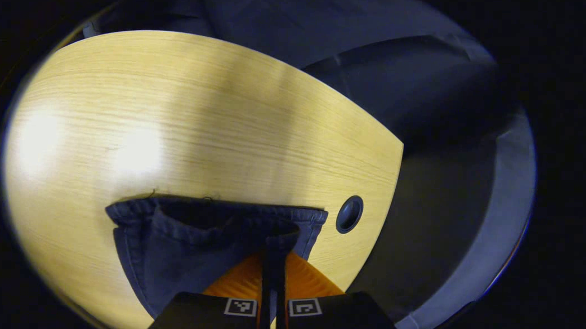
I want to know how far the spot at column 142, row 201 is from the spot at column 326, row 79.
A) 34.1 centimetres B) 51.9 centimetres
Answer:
B)
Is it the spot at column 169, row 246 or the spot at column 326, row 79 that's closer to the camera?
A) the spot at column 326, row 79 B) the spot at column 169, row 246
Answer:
B)
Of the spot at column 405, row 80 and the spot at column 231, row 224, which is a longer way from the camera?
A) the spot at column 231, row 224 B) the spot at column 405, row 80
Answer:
B)
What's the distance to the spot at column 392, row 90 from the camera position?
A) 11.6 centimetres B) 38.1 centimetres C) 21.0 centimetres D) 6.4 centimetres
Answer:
B)
